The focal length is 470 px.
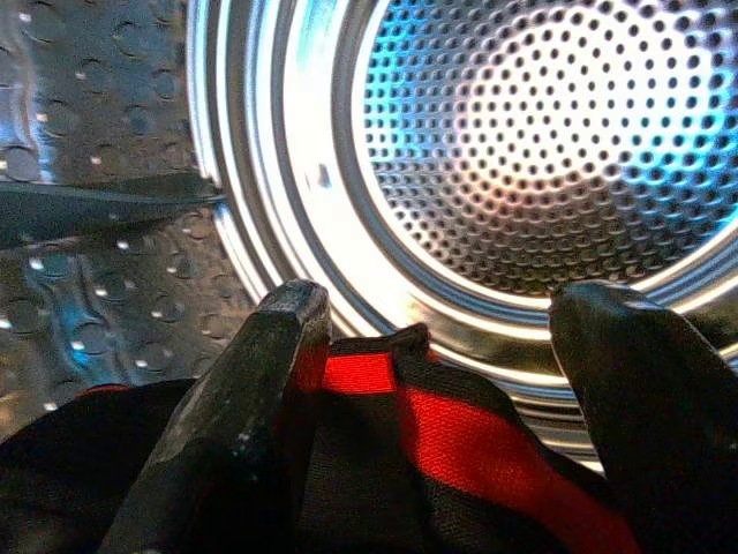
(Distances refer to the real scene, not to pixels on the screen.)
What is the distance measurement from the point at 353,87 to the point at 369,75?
1.8 cm

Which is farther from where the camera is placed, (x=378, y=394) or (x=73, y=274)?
(x=73, y=274)

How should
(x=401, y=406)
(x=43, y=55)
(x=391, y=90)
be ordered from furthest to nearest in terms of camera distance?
1. (x=391, y=90)
2. (x=43, y=55)
3. (x=401, y=406)

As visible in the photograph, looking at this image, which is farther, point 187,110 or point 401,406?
point 187,110

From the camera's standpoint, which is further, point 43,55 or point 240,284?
point 240,284

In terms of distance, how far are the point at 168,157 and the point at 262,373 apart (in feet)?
1.321

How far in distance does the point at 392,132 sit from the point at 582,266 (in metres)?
0.208

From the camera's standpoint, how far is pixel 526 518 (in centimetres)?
8.3

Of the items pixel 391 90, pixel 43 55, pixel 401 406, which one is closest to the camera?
pixel 401 406

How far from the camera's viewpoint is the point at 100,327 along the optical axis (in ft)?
1.103

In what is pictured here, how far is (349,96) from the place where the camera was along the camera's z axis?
0.437 meters

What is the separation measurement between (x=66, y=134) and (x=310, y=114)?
20.1 centimetres

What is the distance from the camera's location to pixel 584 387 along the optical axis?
0.283 ft

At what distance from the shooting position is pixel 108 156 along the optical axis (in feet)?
1.194

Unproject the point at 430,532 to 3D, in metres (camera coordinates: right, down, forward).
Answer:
(0.011, 0.049, 0.085)

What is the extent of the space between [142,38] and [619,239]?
1.372ft

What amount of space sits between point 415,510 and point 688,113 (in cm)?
36.3

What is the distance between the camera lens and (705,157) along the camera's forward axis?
335 mm

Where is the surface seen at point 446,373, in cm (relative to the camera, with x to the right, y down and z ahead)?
(1.6, 2.1, 9.5)

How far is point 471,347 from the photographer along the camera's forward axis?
0.406 m

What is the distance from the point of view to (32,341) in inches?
11.55

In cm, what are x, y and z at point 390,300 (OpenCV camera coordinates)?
(2.0, 2.9, 44.5)

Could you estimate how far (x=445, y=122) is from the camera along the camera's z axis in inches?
16.61
